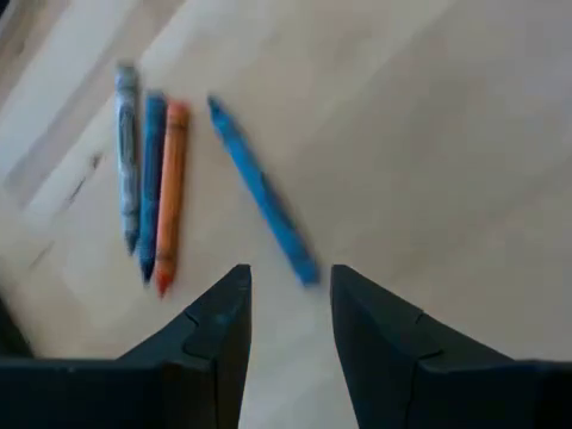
How much more must the gripper move forward for its fingers to be level with the orange crayon located at <171, 192>, in mm?
=> about 75 millimeters
please estimate depth for the blue crayon located at <151, 179>
Measure in mm.
=> about 181 millimeters
How far off is the grey crayon located at <128, 156> from the hand's fingertips, in mm?
=> about 118 millimeters
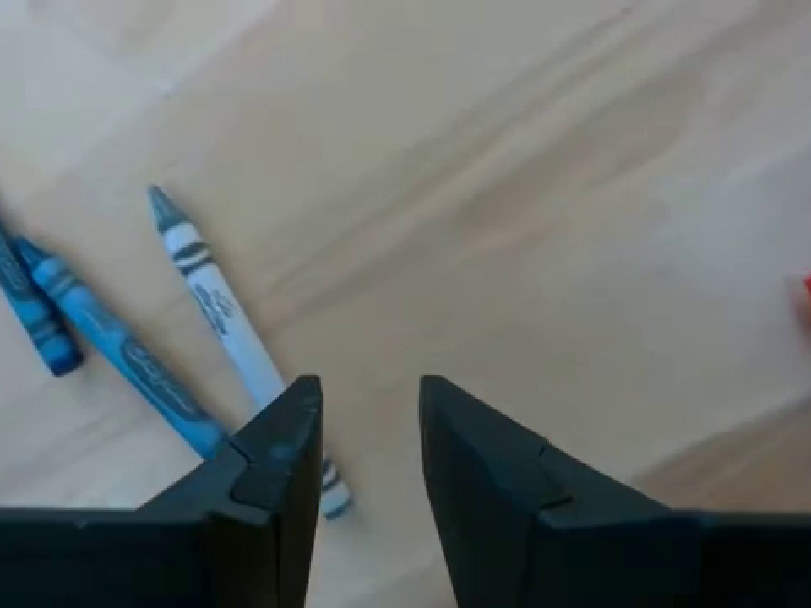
How much more must the gripper move forward for its fingers to be level with the grey crayon located at <225, 320>, in mm?
=> about 29 millimeters
